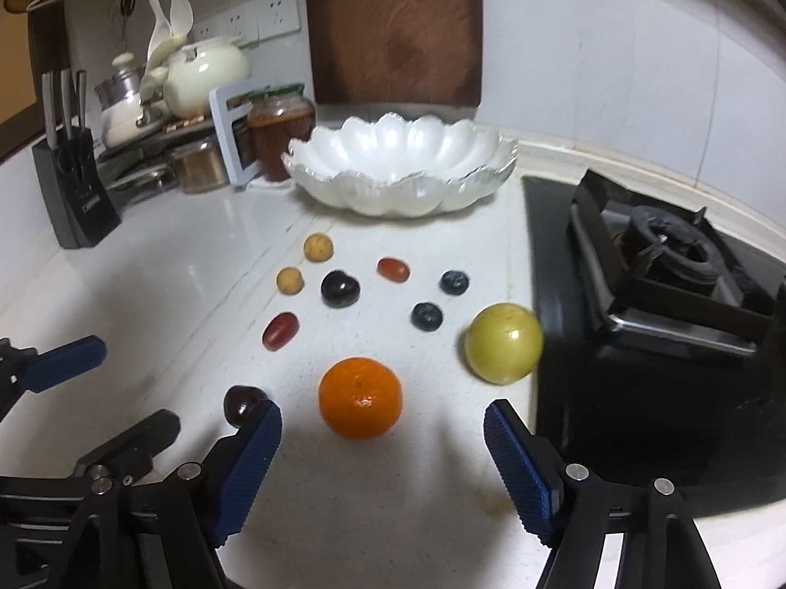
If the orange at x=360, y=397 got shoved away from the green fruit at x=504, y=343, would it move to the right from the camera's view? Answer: no
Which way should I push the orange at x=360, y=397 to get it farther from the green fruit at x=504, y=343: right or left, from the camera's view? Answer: left
